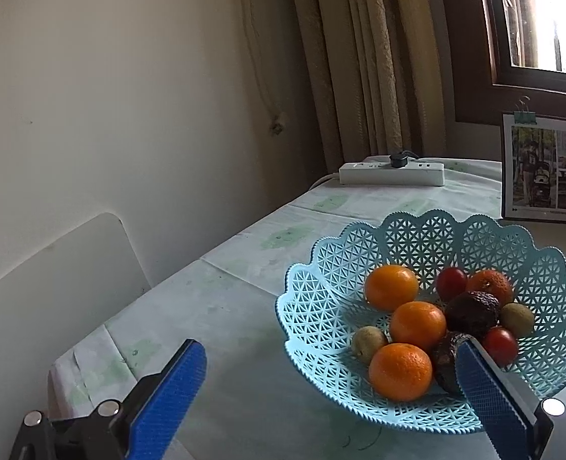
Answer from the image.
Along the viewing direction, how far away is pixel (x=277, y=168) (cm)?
Its depth is about 85.6 cm.

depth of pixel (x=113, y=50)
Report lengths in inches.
Roughly 19.6 in from the viewpoint.

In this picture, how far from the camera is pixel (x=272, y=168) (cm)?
The depth is 84.5 cm.

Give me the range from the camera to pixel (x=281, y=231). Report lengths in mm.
Estimated at 429 mm.

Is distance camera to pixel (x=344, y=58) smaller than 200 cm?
Yes.

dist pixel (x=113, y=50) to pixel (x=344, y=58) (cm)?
Estimated: 57.7 cm.

